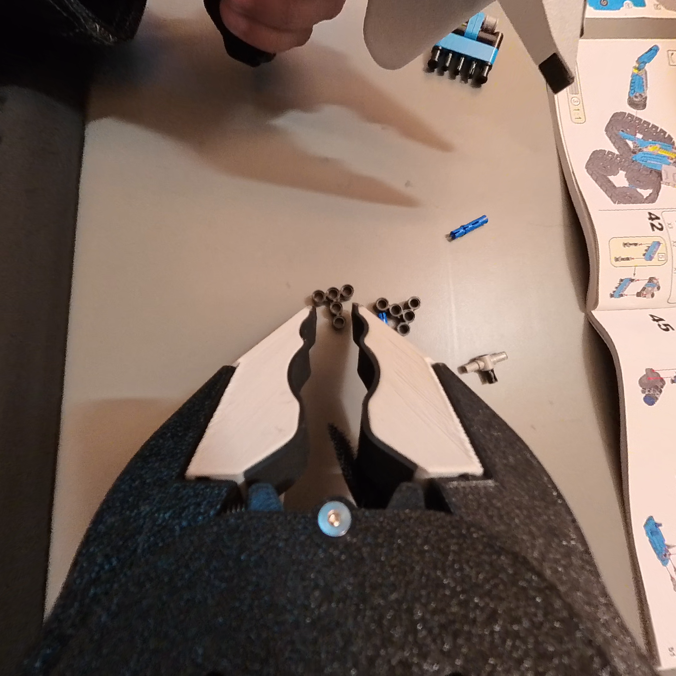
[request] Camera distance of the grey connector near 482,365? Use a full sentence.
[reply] From the viewpoint of this photo, the grey connector near 482,365 is 6.1 in away.
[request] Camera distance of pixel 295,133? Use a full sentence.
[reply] From the viewpoint of this photo, pixel 295,133 is 6.9 in away.
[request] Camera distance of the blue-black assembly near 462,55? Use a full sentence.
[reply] From the viewpoint of this photo, the blue-black assembly near 462,55 is 6.9 in away.
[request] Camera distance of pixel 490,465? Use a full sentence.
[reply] From the viewpoint of this photo, pixel 490,465 is 2.5 in away.
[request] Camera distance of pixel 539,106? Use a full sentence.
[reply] From the viewpoint of this photo, pixel 539,106 is 7.3 in away.
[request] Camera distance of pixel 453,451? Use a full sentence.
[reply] From the viewpoint of this photo, pixel 453,451 is 2.6 in away.
